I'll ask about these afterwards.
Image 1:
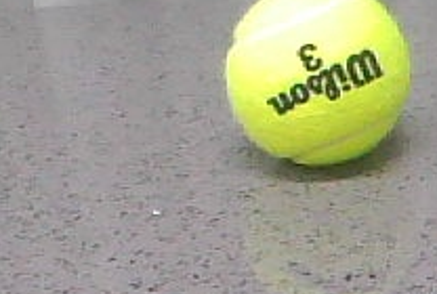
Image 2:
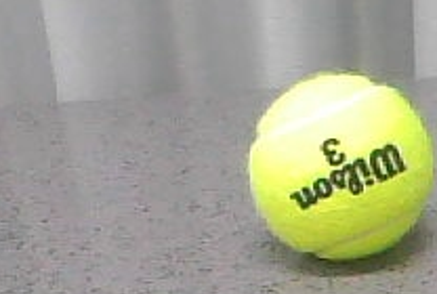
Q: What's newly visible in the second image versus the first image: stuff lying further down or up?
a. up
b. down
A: a
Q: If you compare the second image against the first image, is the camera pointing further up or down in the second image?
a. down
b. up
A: b
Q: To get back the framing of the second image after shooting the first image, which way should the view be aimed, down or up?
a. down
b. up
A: b
